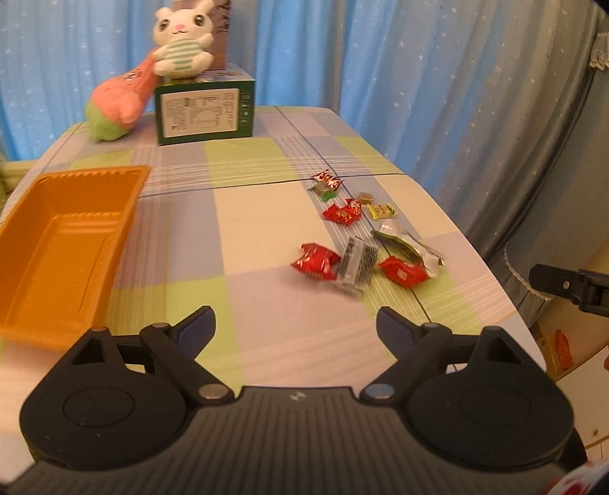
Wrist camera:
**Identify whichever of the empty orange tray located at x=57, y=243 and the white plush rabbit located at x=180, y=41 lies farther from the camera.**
The white plush rabbit is the more distant one.

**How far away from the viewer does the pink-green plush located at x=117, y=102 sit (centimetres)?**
That's 45.6 cm.

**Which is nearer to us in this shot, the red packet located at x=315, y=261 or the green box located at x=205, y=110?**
The red packet is the nearer one.

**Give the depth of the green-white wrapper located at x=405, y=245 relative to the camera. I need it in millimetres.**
Approximately 361 mm.

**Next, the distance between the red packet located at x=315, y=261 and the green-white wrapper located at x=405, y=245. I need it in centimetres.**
About 13.6 cm.

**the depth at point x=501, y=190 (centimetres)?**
I'd say 102.4 cm.

